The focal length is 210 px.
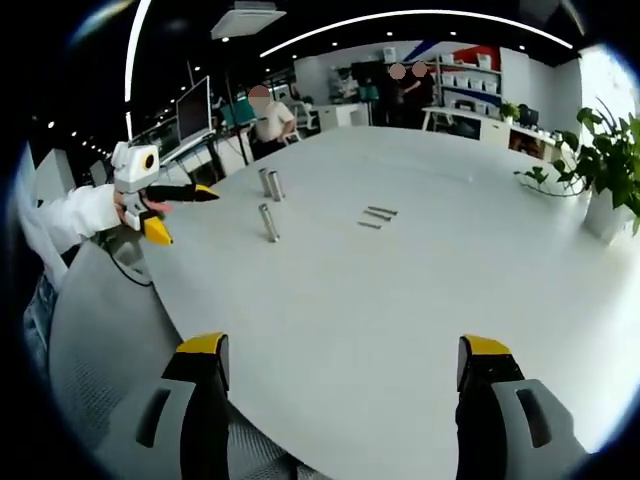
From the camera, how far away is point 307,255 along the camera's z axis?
295mm

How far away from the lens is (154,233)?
0.179 metres

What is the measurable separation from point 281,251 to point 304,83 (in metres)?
5.825

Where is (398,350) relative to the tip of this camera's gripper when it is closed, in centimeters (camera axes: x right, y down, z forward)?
(5.8, 3.7, 5.0)

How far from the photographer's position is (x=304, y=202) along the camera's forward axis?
416 mm

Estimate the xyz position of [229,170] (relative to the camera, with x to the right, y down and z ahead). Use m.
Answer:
(-1.082, -0.789, 1.975)

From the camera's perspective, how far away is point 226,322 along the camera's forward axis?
221mm

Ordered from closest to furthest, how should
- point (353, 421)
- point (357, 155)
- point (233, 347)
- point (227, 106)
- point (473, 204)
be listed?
1. point (353, 421)
2. point (233, 347)
3. point (473, 204)
4. point (357, 155)
5. point (227, 106)

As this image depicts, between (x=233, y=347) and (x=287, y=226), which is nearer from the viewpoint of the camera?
(x=233, y=347)

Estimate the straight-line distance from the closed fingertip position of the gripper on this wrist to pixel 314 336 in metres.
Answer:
0.083

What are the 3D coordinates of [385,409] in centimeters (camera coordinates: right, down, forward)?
(4.5, 13.7, 13.4)

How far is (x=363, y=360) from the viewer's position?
17.4 cm

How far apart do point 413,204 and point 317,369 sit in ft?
1.019

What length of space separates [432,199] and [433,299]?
229 mm

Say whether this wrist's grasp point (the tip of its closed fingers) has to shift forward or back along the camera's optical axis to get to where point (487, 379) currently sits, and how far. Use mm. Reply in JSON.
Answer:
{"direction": "back", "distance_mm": 82}

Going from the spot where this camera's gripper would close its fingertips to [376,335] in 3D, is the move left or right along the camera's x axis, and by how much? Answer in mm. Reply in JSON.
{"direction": "right", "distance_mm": 40}

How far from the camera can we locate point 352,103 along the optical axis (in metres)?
3.593

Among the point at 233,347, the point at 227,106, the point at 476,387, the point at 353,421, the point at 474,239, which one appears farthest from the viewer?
the point at 227,106

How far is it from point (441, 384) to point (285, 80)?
240.59 inches

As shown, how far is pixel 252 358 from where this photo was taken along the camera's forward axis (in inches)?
7.27

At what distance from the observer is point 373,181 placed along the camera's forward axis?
45.4 centimetres

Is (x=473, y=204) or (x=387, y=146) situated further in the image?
(x=387, y=146)

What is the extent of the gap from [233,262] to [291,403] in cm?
22.6

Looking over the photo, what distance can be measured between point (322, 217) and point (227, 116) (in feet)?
6.407

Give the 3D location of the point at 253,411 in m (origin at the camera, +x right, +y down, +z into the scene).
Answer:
(-0.071, 0.152, 0.140)

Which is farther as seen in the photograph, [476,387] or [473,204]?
[473,204]

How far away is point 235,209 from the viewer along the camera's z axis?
1.464 ft
